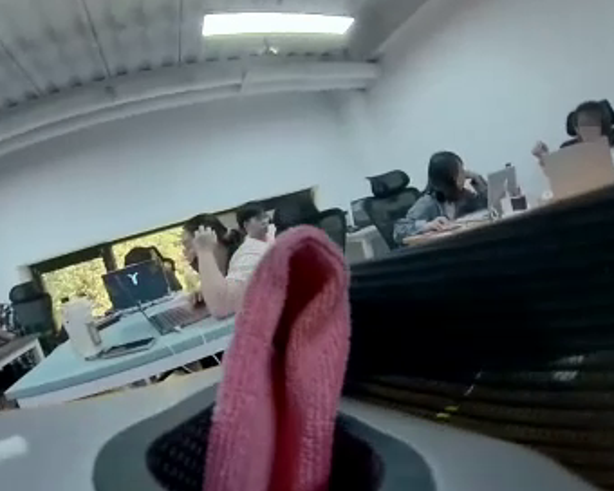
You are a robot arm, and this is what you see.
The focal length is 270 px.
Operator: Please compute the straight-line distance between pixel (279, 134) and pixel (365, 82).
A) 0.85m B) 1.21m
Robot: B) 1.21m
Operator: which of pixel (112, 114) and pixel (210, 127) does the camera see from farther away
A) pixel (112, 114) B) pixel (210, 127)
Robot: B) pixel (210, 127)
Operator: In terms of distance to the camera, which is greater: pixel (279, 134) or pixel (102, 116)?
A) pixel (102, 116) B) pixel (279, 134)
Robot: B) pixel (279, 134)
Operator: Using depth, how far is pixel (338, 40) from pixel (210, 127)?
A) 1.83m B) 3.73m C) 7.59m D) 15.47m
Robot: A) 1.83m
